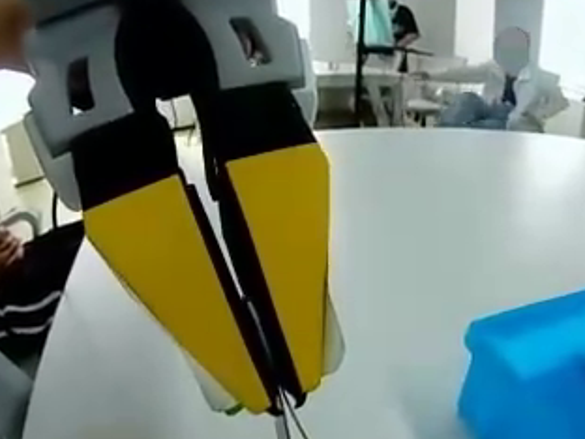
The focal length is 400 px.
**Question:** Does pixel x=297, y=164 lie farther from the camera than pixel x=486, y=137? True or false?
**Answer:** False

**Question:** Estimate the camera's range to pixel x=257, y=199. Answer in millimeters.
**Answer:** 77 mm

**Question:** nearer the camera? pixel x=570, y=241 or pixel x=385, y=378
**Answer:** Pixel x=385, y=378

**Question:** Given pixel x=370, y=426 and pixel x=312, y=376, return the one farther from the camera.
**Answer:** Pixel x=370, y=426

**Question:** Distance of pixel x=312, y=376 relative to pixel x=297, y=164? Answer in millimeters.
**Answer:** 41 mm

